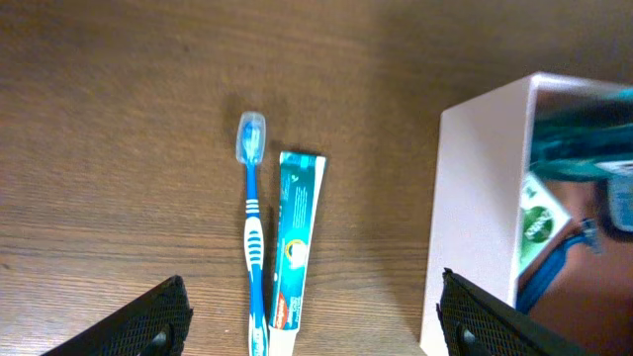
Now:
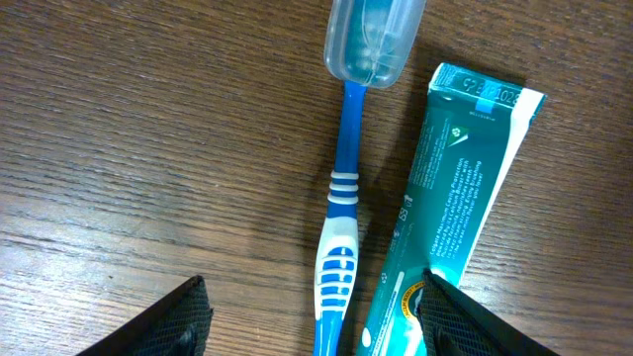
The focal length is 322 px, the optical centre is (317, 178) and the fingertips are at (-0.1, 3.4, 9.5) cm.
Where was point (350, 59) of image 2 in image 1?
[242, 155]
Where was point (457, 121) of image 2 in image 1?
[293, 173]
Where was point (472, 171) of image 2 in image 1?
[302, 191]
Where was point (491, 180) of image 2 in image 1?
[311, 194]
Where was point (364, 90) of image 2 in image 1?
[254, 166]
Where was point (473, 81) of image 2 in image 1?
[296, 157]
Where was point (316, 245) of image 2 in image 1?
[242, 232]
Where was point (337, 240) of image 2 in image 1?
[252, 227]
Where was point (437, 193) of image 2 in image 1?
[289, 201]
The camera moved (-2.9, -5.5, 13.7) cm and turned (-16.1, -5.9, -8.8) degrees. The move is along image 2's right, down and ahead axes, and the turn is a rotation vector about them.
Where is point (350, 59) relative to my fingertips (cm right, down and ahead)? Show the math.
Match in image 1: (242, 155)
Lens distortion: small
With the camera's turn undone = (242, 155) rotated by (16.1, 5.9, 8.8) degrees = (284, 52)
Disparity in x = 284 - 350 = -66 px
Pixels from centre = 284 - 317 = -33 px
Depth = (focal length × move right - pixels from centre × move ahead) / disparity = (322 × (-2.9) - (-33) × 13.7) / (-66) = (-933.8 - (-452.1)) / (-66) = -481.7 / (-66) = 7.3 cm
Right of the camera = (x - centre x) × depth / focal length = (350 - 317) × 7.3 / 322 = 0.7 cm
Down from the camera = (y - centre y) × depth / focal length = (59 - 178) × 7.3 / 322 = -2.7 cm
From the fingertips = (right, down, depth) - fingertips = (0.7, -2.7, 7.3) - (-0.1, 3.4, 9.5) = (0.8, -6.1, -2.2) cm
Is that point where the fingertips would close? no
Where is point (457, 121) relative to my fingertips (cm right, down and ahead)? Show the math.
Match in image 1: (293, 173)
Lens distortion: small
With the camera's turn undone = (293, 173) rotated by (16.1, 5.9, 8.8) degrees = (334, 79)
Disparity in x = 334 - 457 = -123 px
Pixels from centre = 334 - 317 = 17 px
Depth = (focal length × move right - pixels from centre × move ahead) / disparity = (322 × (-2.9) - 17 × 13.7) / (-123) = (-933.8 - 232.9) / (-123) = -1166.7 / (-123) = 9.5 cm
Right of the camera = (x - centre x) × depth / focal length = (457 - 317) × 9.5 / 322 = 4.1 cm
Down from the camera = (y - centre y) × depth / focal length = (121 - 178) × 9.5 / 322 = -1.7 cm
From the fingertips = (right, down, depth) - fingertips = (4.1, -1.7, 9.5) - (-0.1, 3.4, 9.5) = (4.2, -5.1, 0.0) cm
Is that point where the fingertips would close? no
